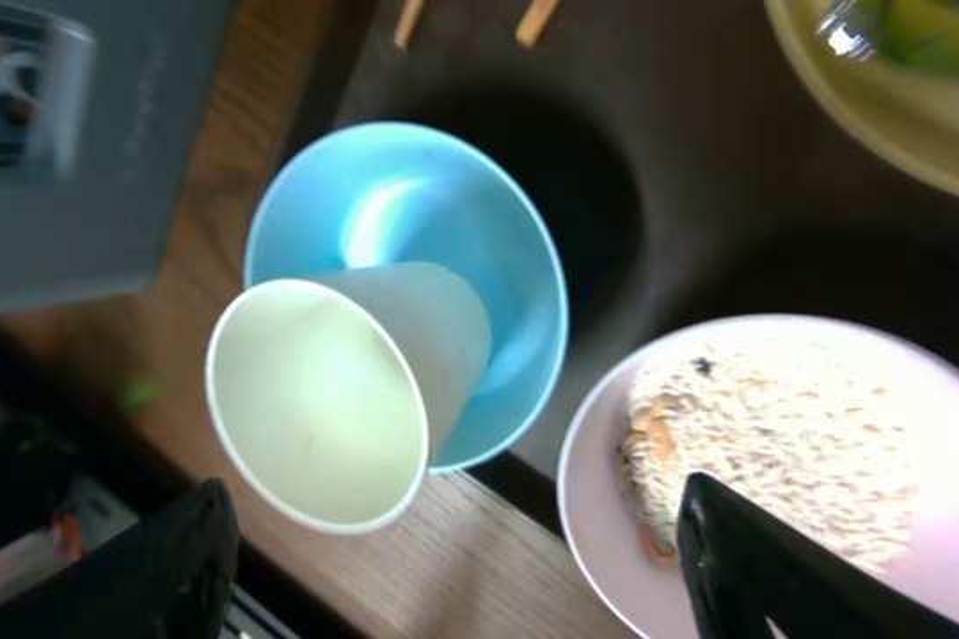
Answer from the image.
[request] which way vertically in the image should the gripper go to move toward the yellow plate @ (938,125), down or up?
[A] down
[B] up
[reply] B
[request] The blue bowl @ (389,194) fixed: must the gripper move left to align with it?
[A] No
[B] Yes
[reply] B
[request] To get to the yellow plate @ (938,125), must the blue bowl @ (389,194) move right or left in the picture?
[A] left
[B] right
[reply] B
